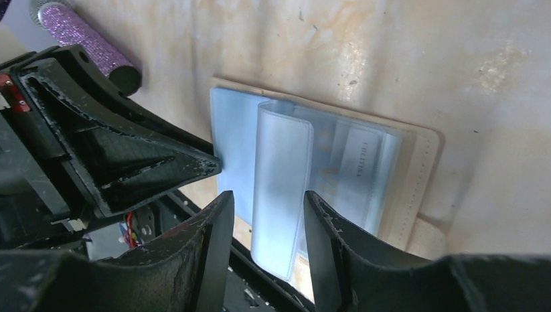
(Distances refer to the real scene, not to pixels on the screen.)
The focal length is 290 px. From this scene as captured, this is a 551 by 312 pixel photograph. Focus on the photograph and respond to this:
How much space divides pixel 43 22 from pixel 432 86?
0.450 metres

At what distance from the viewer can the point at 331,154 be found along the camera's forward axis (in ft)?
0.512

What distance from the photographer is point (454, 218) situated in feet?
0.404

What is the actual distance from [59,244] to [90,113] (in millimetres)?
266

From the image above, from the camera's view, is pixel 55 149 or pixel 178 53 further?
pixel 178 53

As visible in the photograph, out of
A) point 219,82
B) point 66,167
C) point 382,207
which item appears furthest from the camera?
point 219,82

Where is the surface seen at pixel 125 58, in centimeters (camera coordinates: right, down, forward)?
(-15.4, -10.0, 29.7)

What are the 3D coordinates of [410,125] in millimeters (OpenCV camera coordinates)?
(60, -13, 127)

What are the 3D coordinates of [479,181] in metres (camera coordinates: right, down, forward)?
(0.081, 0.010, 0.114)

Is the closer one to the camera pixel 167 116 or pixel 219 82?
pixel 219 82

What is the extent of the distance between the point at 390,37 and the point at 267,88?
0.080 m

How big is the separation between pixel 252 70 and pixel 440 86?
11.3 centimetres

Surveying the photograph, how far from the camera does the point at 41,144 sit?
0.159 metres

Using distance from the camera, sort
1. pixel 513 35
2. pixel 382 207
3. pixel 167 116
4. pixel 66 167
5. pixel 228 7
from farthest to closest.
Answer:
pixel 167 116 → pixel 228 7 → pixel 66 167 → pixel 382 207 → pixel 513 35

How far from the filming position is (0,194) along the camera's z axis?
0.578ft

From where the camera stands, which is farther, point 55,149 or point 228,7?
point 228,7

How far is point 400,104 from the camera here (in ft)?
0.422

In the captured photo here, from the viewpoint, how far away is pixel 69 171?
0.171 metres

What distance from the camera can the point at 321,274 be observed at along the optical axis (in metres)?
0.097

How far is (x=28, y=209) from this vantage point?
0.320m

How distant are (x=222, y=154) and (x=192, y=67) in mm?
79

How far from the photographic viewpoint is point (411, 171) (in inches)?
5.16

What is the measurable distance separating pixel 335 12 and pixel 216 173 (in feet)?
0.436
